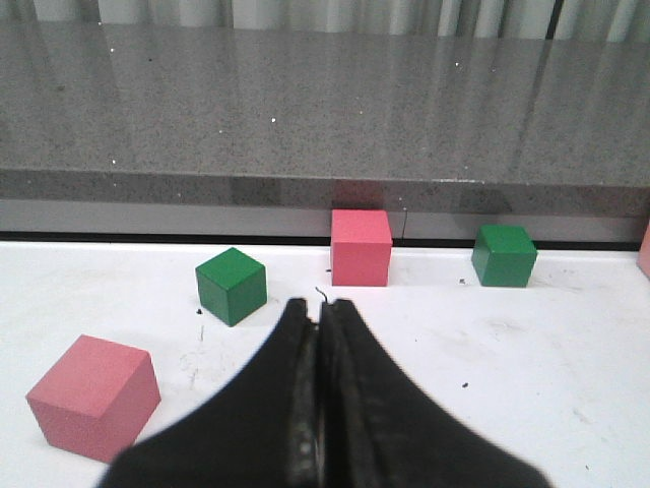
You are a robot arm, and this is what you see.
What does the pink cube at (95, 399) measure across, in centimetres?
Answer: About 9.2 cm across.
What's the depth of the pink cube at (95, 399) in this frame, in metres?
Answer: Its depth is about 0.343 m.
